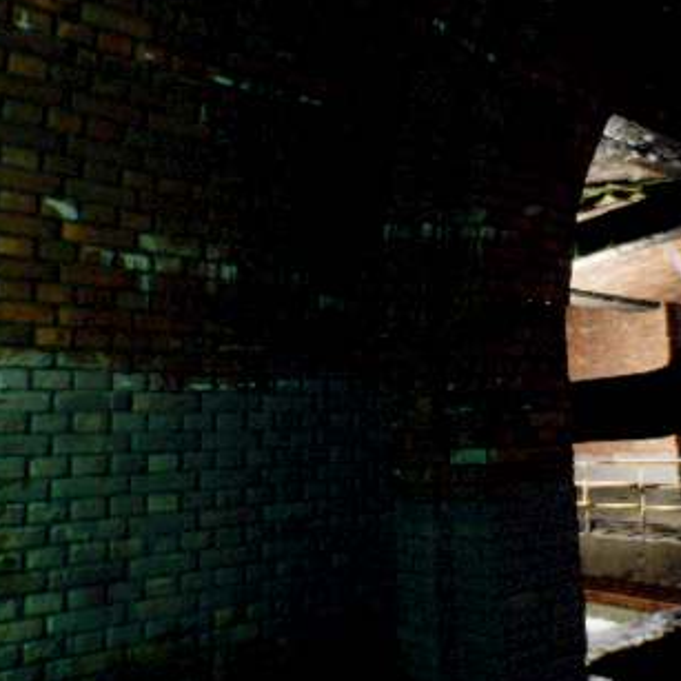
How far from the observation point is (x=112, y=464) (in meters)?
3.33

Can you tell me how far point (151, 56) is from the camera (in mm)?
3393

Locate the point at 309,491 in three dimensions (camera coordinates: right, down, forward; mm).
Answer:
(-132, 797, 3783)

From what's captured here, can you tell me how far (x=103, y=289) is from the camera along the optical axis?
339 cm

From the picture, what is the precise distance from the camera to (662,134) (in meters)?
5.84

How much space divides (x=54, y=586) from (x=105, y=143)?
75.8 inches

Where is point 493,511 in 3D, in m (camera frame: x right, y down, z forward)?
(0.79, 0.87, 3.50)

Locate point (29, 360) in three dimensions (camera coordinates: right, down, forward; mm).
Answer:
(-1263, 89, 3224)

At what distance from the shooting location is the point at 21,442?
10.4ft

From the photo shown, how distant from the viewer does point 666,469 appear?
1330cm

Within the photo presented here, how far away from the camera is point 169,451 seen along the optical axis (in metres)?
3.46

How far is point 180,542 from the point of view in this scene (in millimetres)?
3430

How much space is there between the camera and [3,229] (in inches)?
127
